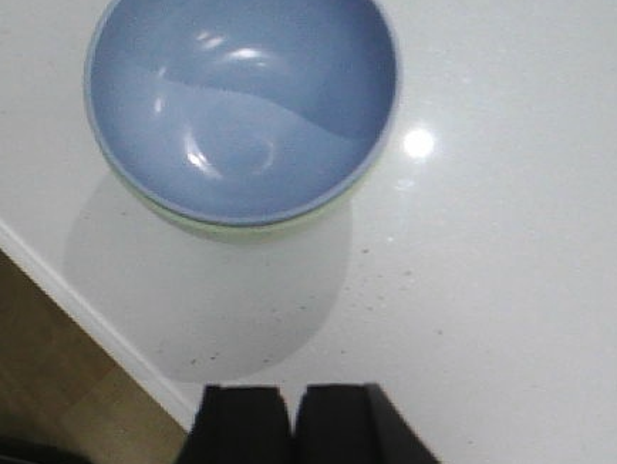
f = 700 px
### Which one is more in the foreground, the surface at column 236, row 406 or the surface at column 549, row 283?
surface at column 236, row 406

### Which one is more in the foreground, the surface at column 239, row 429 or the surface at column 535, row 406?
surface at column 239, row 429

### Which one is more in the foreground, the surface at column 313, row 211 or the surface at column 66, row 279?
surface at column 313, row 211

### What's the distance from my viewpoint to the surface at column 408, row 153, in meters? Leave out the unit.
0.373

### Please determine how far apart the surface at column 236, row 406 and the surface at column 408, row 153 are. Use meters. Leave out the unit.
0.285

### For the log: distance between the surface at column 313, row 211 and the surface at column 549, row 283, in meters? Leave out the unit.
0.136

